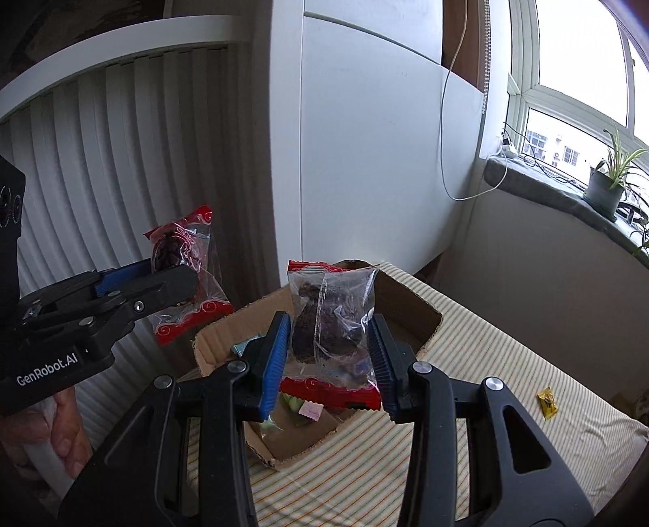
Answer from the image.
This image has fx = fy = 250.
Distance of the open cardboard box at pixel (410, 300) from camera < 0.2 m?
No.
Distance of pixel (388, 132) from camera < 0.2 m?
No.
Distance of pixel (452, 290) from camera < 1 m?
Yes.
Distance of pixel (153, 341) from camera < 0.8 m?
Yes.
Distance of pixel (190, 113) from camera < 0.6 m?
Yes.
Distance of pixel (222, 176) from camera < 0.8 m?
Yes.
